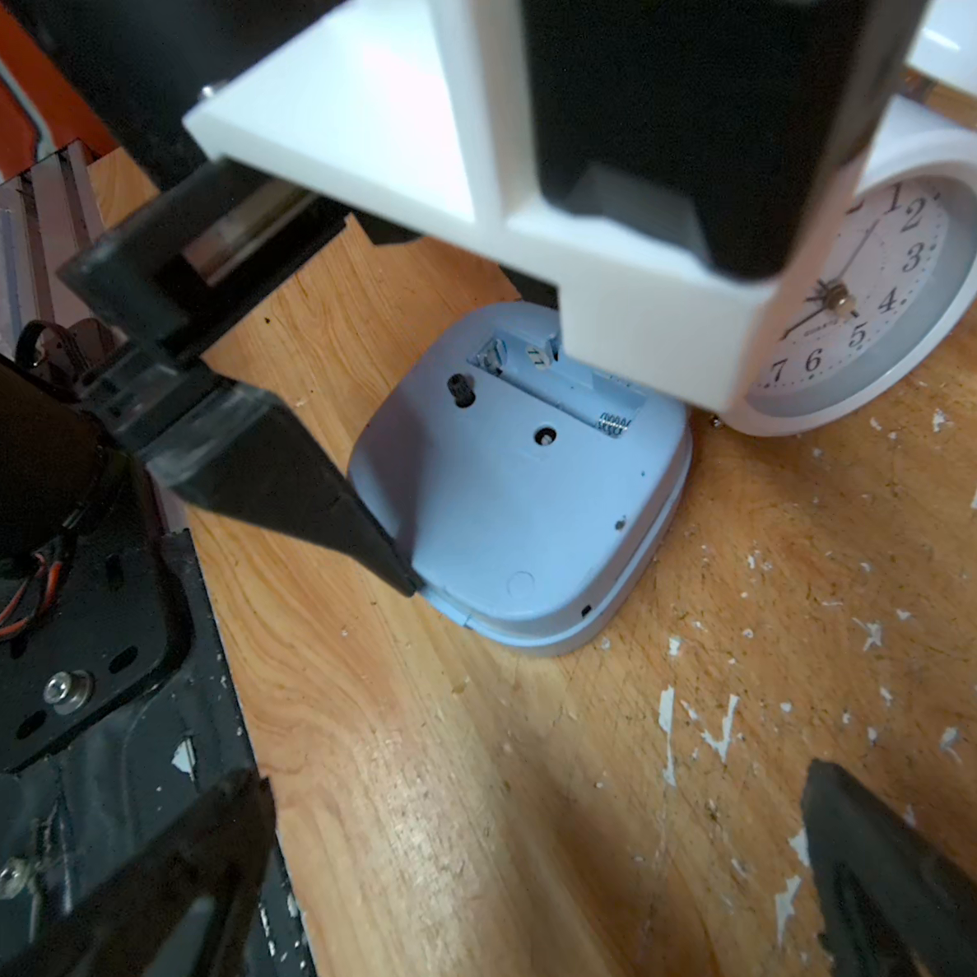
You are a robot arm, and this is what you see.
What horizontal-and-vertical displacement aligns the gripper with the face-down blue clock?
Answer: Left 2mm; up 18mm.
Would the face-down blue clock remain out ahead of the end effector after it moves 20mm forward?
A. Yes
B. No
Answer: A
